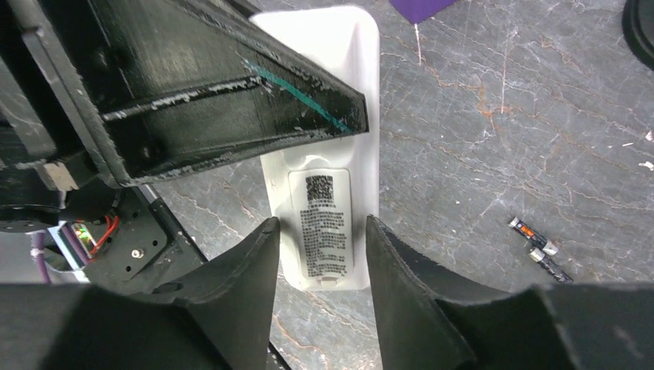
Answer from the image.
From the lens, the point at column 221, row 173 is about 35.1 cm away.
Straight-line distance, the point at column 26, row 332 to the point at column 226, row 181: 32.7 cm.
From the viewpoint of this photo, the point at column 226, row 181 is 34.9 cm away.
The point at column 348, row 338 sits 30.4 cm from the camera.
